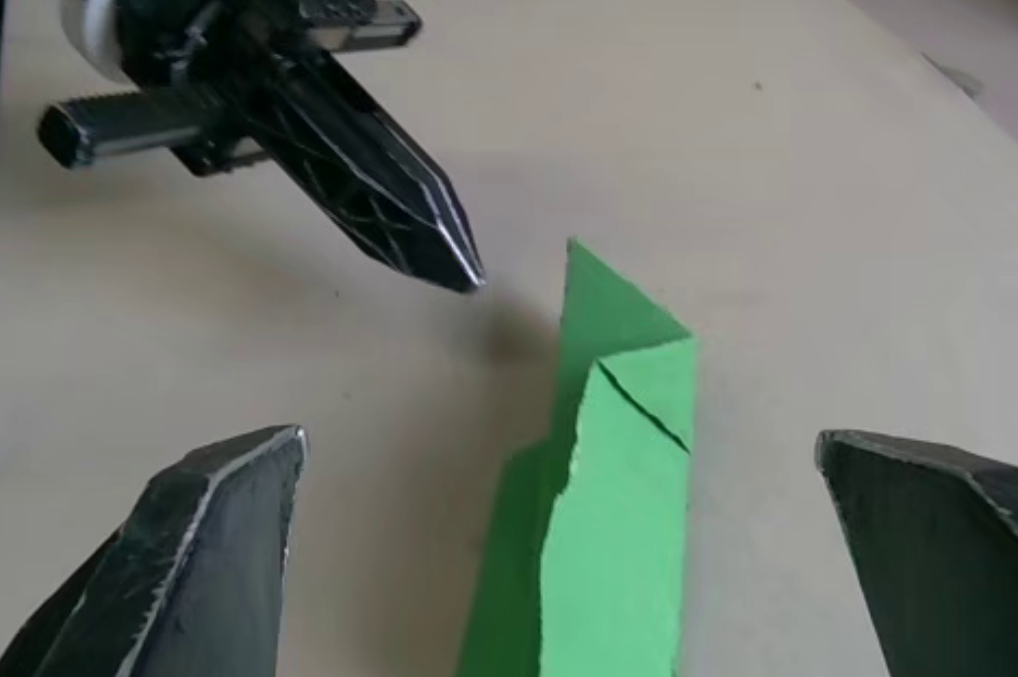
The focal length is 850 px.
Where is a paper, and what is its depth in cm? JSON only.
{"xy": [567, 660], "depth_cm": 15.6}
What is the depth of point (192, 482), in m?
0.076
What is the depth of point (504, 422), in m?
0.223
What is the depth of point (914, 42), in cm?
37.2
